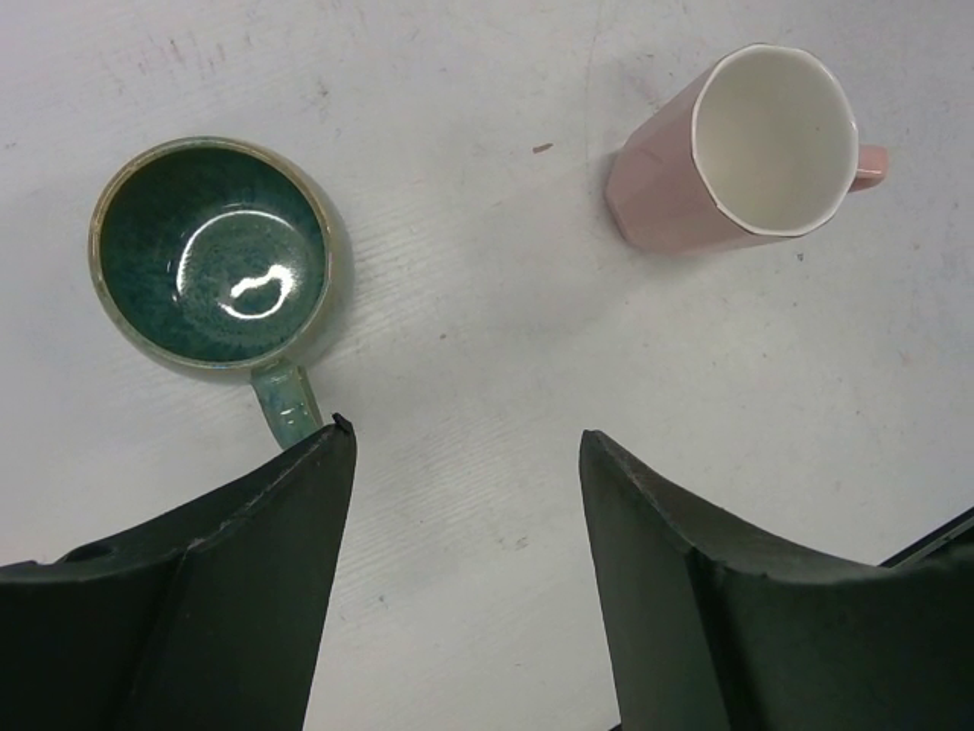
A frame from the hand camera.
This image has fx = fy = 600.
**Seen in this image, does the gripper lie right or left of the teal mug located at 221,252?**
Right

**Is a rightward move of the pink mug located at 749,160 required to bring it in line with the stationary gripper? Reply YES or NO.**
NO

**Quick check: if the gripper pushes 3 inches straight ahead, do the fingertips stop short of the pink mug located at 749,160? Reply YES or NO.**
YES

